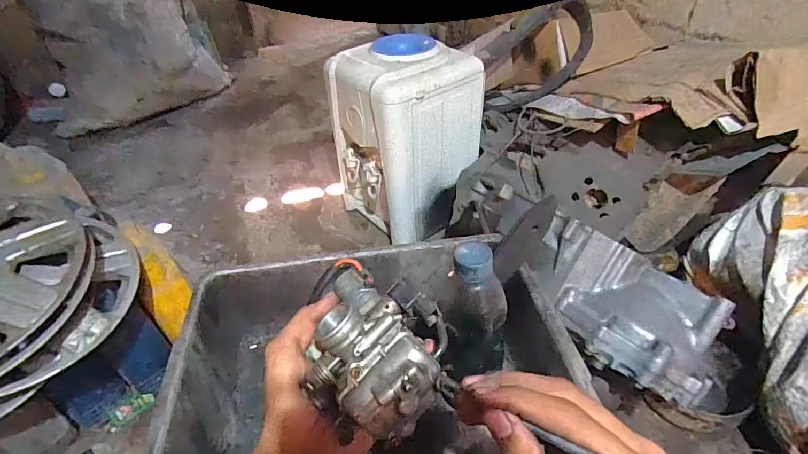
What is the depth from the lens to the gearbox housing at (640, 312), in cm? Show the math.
Edges: (557, 213), (721, 411)
Actual span across the line of sight ~ 38.4 cm
Span in pixels = sqrt((721 - 557)**2 + (411 - 213)**2) = 257 px
Focal length ~ 430 px
Distance from the camera = focal length * actual span / span in pixels = 430 * 38.4 / 257 = 64.2 cm
